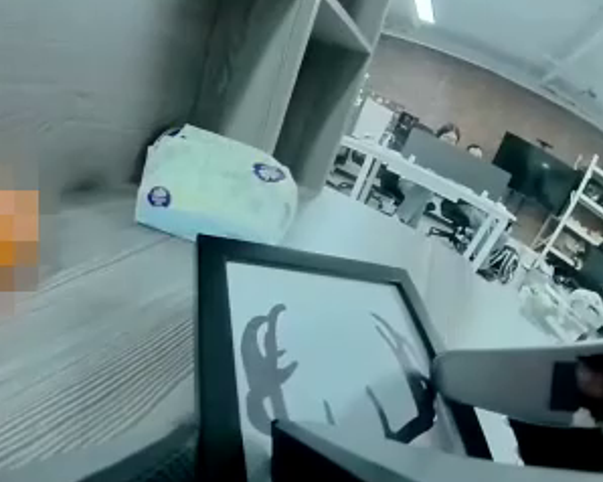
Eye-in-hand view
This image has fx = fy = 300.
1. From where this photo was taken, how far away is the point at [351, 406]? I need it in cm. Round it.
14 centimetres
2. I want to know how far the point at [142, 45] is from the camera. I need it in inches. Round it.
11 inches
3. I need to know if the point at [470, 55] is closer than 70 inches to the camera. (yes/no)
No
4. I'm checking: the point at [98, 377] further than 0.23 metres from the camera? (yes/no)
No
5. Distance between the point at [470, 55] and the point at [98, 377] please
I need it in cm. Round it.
553 centimetres
